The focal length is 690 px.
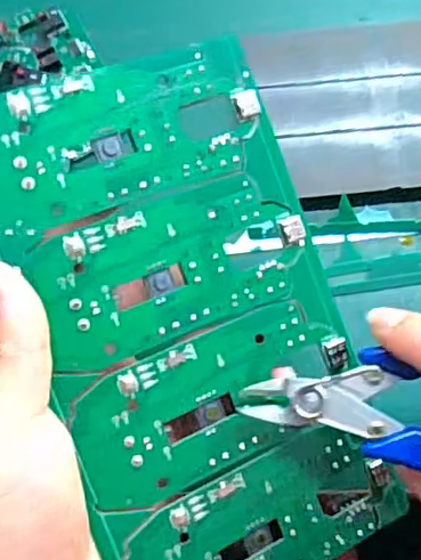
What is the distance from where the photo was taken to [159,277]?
239mm

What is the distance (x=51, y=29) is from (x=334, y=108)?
160mm

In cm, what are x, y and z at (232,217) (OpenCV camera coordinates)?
(0.8, -2.2, 24.6)

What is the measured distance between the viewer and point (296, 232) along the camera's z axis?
25.0cm

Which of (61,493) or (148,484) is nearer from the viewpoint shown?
(61,493)

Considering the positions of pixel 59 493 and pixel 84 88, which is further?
pixel 84 88

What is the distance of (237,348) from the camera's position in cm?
24.6

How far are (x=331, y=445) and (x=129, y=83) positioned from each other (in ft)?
0.486

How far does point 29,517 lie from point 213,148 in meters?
0.131

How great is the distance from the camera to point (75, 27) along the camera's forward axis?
381 millimetres

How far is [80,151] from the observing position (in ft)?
0.758

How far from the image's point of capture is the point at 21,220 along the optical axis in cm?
22.4

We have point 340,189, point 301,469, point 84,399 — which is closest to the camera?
point 84,399

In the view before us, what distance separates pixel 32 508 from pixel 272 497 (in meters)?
0.086

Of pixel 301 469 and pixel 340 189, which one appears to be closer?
pixel 301 469

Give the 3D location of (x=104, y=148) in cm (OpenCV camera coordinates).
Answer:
(-3.5, -4.4, 23.3)

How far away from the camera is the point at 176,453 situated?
9.36 inches

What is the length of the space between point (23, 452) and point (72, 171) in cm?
8.9

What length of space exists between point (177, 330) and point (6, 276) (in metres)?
0.059

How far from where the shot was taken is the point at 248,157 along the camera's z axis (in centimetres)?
24.8

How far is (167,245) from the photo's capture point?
239mm

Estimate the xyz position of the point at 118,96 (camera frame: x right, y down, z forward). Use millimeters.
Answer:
(-31, -62, 235)

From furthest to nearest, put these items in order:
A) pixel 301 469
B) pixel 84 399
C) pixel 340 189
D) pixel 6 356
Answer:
pixel 340 189 → pixel 301 469 → pixel 84 399 → pixel 6 356
